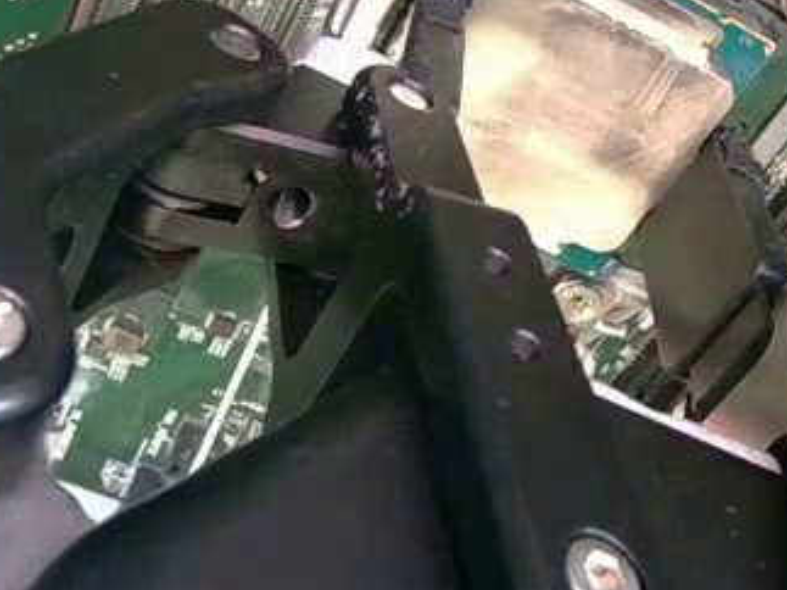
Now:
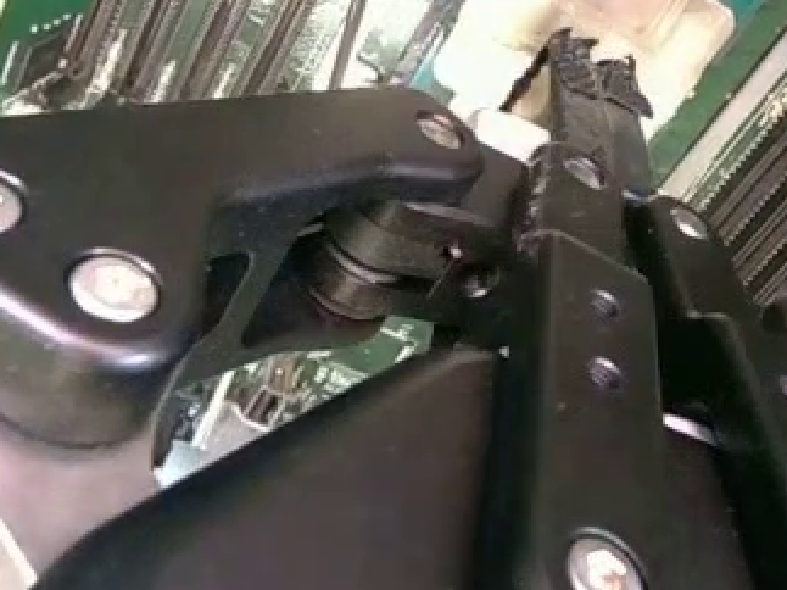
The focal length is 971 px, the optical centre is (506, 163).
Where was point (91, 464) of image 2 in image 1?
on the gripper
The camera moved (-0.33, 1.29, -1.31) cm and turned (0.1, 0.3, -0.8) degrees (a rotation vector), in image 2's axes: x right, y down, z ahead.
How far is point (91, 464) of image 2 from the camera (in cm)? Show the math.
Match in image 1: it moves with the camera, so can't triangulate
Depth: about 6.7 cm
